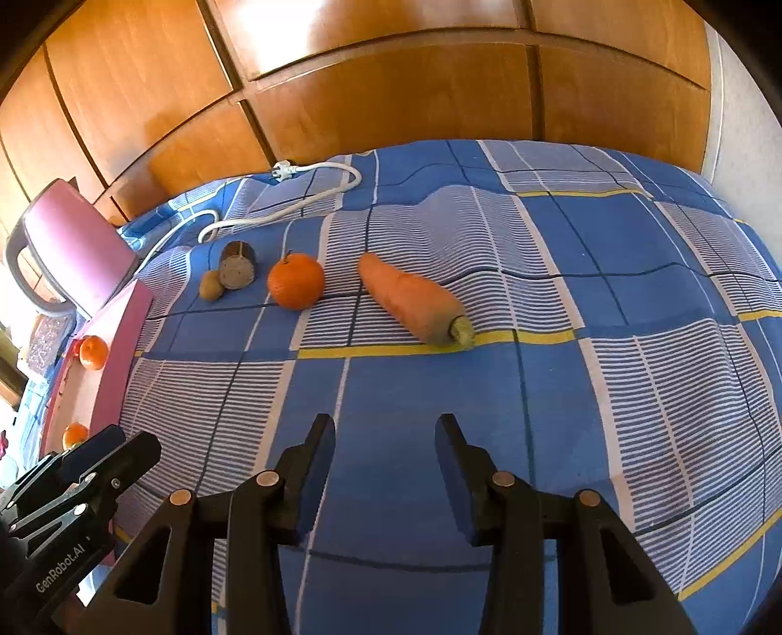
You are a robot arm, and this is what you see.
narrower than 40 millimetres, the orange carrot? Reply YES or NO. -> YES
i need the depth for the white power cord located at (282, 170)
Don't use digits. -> Three hundred sixty-three millimetres
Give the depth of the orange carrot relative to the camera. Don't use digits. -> One hundred forty-three millimetres
